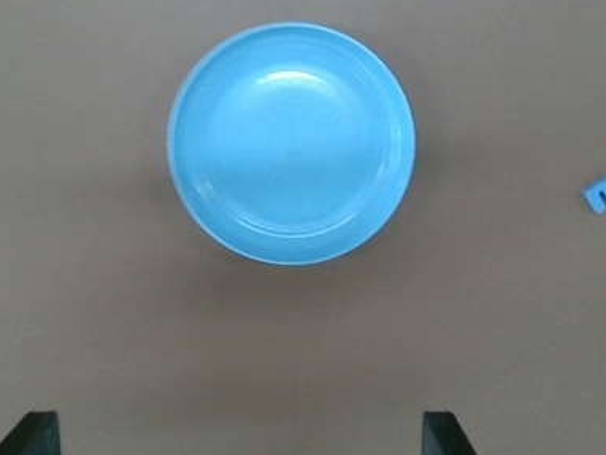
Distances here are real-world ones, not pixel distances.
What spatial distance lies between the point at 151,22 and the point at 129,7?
0.84 inches

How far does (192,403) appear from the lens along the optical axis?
57.8 centimetres

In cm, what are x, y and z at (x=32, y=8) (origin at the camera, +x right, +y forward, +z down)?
(-21.8, 47.6, -17.6)

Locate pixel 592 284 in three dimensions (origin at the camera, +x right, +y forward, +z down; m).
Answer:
(0.257, 0.557, 0.050)

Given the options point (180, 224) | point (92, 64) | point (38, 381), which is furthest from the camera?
point (38, 381)

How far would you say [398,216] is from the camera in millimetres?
534

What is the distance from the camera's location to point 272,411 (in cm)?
58.3

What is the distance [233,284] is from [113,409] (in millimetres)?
171

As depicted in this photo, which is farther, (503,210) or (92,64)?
(503,210)

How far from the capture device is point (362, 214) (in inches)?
20.27

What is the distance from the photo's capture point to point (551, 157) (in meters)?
0.523

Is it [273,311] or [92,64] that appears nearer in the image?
[92,64]

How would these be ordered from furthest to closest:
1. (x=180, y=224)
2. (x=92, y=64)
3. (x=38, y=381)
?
(x=38, y=381) → (x=180, y=224) → (x=92, y=64)

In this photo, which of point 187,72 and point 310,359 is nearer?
point 187,72

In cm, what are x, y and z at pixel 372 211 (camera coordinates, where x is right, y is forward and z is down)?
(5.7, 51.2, -1.4)

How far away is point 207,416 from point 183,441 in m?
0.036

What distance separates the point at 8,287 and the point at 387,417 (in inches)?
14.41

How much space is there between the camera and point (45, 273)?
539 mm

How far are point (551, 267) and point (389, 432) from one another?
0.213 metres

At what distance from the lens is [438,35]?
49.2cm

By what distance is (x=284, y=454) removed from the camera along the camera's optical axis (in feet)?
1.955

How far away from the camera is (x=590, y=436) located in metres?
0.599

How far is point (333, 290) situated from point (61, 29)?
318 millimetres
